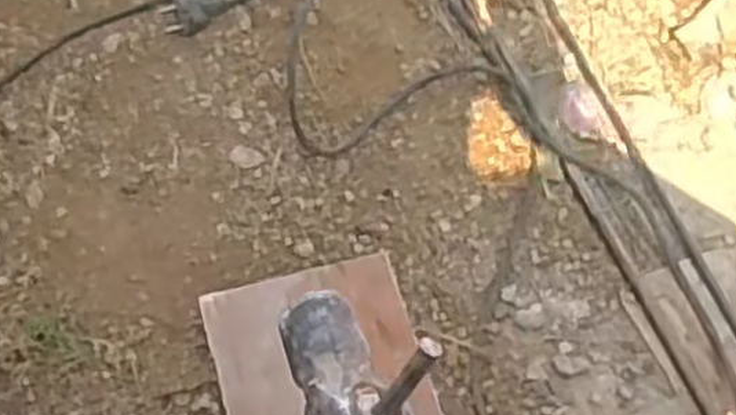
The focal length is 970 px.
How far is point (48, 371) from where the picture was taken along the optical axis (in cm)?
74.5

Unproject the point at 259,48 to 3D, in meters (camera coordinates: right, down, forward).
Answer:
(-0.103, -0.150, 0.917)

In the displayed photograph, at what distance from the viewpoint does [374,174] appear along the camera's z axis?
85.3 centimetres

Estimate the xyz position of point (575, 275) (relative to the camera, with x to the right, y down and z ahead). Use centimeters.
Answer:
(16.9, 5.5, 79.7)

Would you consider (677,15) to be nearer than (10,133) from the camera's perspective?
No

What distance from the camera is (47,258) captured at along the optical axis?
80.2 centimetres

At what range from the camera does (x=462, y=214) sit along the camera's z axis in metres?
0.83

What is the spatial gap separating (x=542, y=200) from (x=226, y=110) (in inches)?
11.53

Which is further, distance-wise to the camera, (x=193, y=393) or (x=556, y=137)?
(x=556, y=137)

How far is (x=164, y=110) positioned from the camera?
87.9cm

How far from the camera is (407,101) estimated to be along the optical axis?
89.8 centimetres

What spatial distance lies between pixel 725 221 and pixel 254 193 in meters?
0.40

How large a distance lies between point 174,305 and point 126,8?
0.32 metres

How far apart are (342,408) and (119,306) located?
0.45m

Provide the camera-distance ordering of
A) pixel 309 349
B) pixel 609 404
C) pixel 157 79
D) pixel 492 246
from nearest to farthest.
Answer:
pixel 309 349 → pixel 609 404 → pixel 492 246 → pixel 157 79

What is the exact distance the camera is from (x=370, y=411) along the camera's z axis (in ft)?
1.22

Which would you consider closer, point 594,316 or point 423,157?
point 594,316

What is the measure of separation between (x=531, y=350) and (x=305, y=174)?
24.3 cm

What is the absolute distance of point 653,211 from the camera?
0.83 meters

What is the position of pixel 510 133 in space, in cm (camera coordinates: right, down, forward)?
(12.6, -6.6, 86.8)

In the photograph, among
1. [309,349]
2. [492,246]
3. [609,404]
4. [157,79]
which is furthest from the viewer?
[157,79]

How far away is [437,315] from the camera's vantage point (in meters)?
0.77

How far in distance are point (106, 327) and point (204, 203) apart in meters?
0.14
